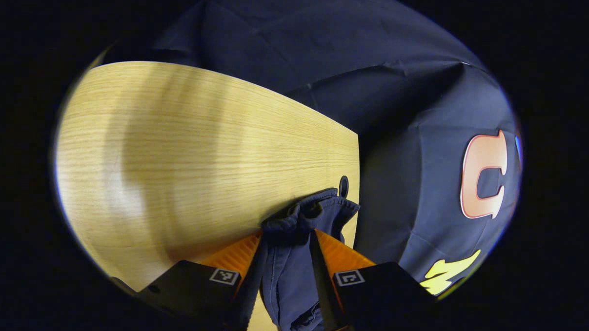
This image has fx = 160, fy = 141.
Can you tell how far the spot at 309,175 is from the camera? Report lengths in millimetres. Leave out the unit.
211
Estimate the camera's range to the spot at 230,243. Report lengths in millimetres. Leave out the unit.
111
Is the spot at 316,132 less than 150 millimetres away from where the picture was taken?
No
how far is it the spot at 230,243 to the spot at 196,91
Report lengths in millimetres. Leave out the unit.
144
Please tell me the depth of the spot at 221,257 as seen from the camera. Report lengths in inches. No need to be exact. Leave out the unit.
3
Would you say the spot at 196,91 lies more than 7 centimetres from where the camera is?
Yes
